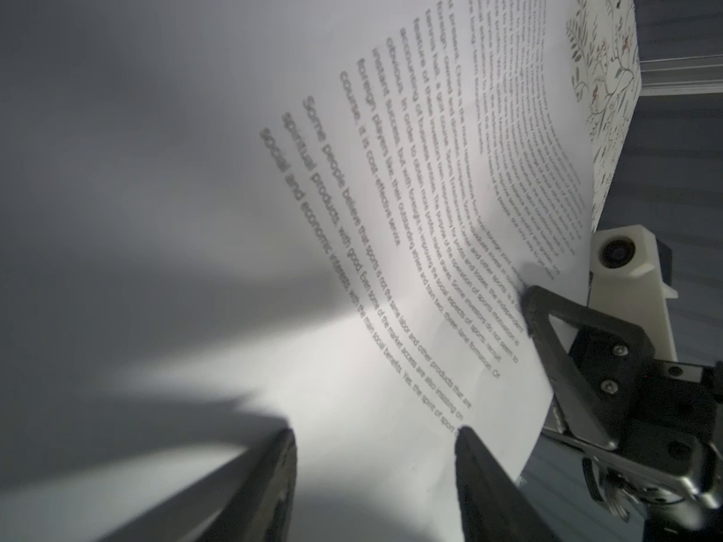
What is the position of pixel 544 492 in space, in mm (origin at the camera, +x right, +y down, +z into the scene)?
(433, 487, 696)

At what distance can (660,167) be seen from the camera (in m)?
0.495

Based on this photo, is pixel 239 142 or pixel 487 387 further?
pixel 487 387

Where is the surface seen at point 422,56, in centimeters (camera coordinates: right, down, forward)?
(1.9, -6.2, 9.3)

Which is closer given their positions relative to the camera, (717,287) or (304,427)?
(304,427)

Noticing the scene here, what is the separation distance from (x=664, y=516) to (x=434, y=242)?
0.224 m

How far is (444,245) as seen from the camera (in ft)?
0.429

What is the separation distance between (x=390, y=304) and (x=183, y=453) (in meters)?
0.073

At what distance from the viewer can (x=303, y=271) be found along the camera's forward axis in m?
0.082

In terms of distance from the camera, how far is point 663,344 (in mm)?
171

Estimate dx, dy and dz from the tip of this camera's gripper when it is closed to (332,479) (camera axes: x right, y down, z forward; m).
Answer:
(-0.014, 0.020, 0.017)

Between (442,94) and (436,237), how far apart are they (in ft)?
0.161

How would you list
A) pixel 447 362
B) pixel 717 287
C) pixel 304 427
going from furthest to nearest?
1. pixel 717 287
2. pixel 447 362
3. pixel 304 427

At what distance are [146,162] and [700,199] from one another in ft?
2.365

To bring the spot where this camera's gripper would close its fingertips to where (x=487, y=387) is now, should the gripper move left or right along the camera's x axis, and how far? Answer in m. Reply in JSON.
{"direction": "right", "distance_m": 0.058}

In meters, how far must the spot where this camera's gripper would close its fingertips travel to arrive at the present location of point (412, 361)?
0.041

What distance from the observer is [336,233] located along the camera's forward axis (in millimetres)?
87

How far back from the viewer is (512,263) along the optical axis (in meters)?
0.159

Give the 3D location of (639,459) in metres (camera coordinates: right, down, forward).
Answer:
(0.128, 0.081, 0.134)

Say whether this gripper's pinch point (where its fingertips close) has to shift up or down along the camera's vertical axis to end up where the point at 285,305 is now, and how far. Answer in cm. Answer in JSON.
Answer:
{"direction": "up", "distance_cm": 4.3}

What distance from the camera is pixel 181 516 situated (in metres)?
0.075

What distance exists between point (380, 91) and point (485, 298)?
0.102 meters

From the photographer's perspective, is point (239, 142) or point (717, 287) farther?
point (717, 287)

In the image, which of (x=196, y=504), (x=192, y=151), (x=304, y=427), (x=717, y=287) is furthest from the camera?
(x=717, y=287)

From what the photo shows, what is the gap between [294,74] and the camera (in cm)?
6.6

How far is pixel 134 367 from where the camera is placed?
59 millimetres

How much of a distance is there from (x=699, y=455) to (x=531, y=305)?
0.090 metres
